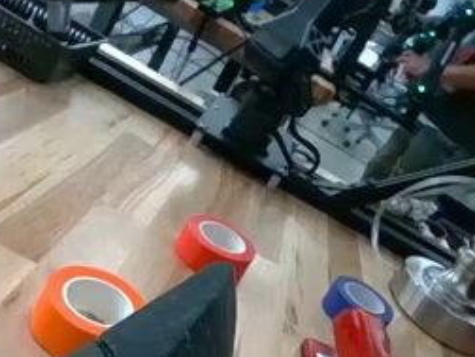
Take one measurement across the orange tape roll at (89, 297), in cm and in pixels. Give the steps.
Physical size ≈ 5.8 cm
Opposite edges: (32, 334), (116, 276)
Apparent size = √((116 − 32)² + (334 − 276)²) = 102 px
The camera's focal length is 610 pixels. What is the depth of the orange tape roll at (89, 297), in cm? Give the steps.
Depth = focal length × physical size / apparent size = 610 × 5.8 / 102 = 34.7 cm
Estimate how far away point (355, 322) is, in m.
0.44
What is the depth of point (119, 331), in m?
0.08
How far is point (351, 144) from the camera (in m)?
3.13
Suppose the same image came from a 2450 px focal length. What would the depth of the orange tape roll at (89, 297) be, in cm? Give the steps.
Depth = focal length × physical size / apparent size = 2450 × 5.8 / 102 = 139.3 cm
